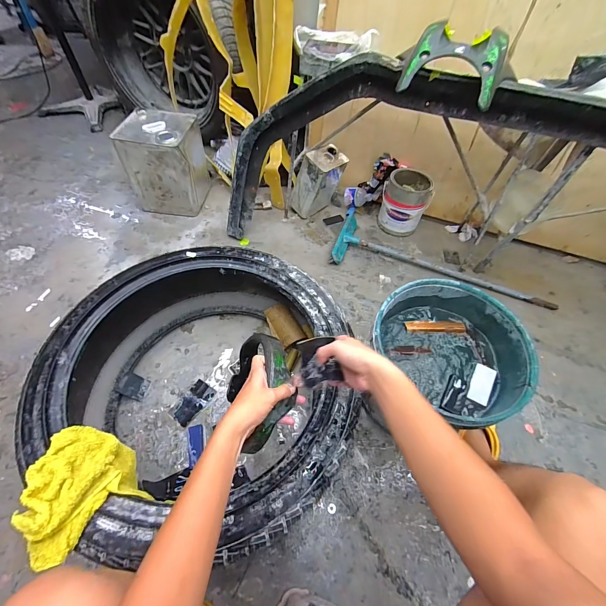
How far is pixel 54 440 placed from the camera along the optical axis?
1.611 feet

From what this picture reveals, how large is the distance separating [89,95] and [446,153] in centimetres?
191.4

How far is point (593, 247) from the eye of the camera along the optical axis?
1.175 metres

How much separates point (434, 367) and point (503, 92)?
65.7 cm

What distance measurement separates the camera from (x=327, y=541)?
2.149ft

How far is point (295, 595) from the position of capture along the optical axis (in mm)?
587

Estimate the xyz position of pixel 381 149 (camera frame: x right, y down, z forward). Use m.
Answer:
(0.311, -0.609, 1.192)

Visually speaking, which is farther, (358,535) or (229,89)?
(229,89)

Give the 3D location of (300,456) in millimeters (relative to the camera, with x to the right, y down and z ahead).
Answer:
(-5, 271, 533)

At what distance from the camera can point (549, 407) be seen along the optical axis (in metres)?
0.863

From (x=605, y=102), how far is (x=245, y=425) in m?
0.953

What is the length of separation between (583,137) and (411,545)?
1.015 m

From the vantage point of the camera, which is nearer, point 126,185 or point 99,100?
point 126,185

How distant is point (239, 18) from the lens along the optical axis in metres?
1.128

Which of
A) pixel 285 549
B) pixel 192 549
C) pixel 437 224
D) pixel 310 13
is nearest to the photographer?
pixel 192 549

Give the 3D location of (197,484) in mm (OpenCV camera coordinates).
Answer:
(-116, 200, 331)

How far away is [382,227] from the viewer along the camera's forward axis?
125.6cm

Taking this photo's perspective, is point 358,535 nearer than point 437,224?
Yes

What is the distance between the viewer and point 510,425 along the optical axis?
32.62 inches

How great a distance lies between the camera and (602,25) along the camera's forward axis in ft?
2.636

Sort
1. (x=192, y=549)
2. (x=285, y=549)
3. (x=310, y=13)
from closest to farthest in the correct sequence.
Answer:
1. (x=192, y=549)
2. (x=285, y=549)
3. (x=310, y=13)

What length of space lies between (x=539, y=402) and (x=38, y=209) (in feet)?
6.290

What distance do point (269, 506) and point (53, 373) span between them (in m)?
0.485
